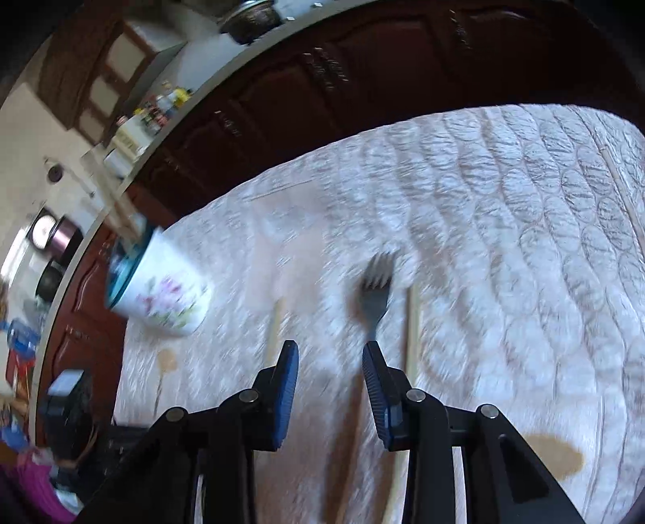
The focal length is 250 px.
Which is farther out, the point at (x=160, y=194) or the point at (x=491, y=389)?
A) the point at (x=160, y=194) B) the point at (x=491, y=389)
A
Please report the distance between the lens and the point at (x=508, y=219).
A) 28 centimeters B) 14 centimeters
B
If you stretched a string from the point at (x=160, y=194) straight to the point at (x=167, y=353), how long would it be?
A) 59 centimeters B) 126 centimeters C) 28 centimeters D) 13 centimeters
B
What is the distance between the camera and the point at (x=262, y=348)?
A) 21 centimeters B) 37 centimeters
A
